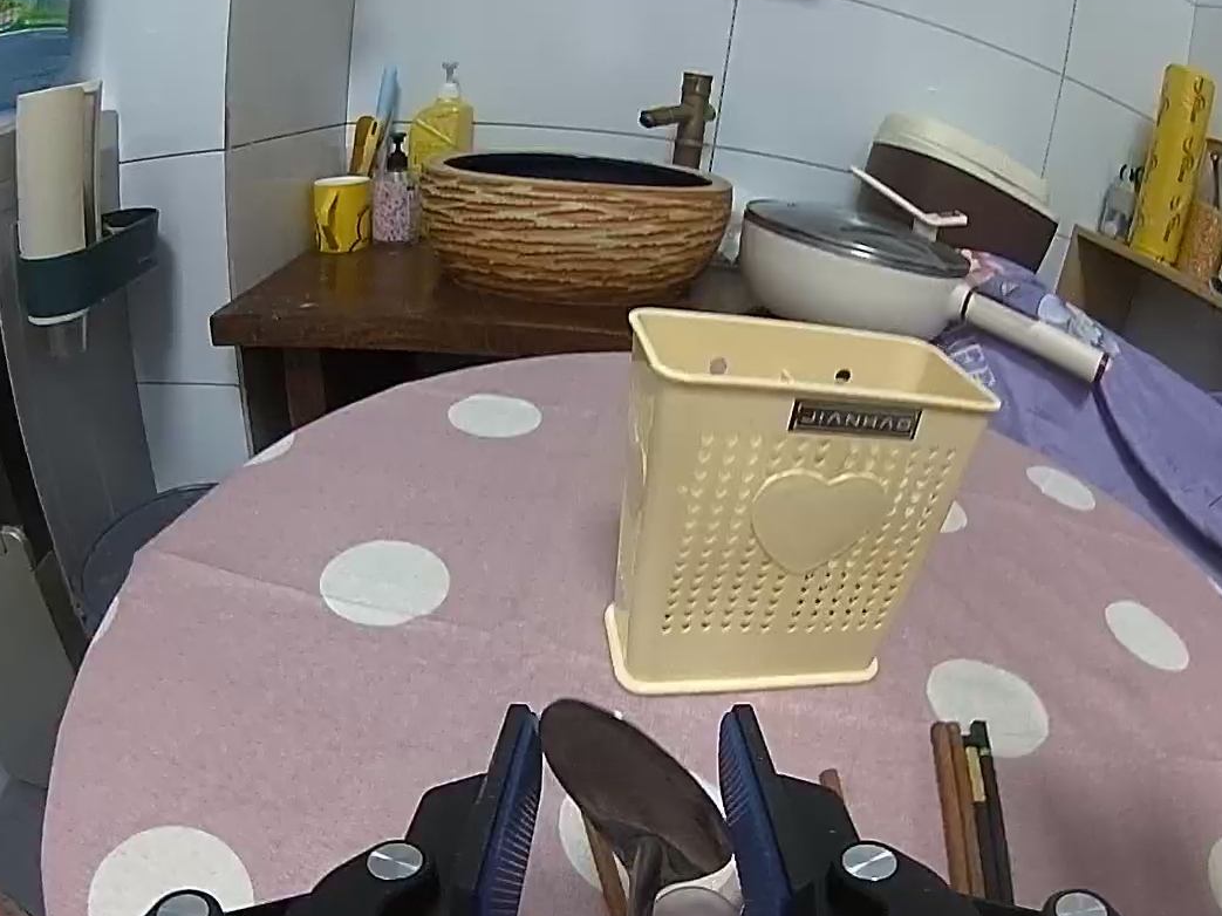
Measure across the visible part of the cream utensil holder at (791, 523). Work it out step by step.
Physical size: about 16.7 cm
Edges: (787, 687), (817, 326)
Size in pixels = sqrt((817 - 787)^2 + (687 - 326)^2) = 362 px
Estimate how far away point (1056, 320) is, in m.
0.70
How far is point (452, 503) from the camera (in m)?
0.43
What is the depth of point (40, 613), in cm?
62.5
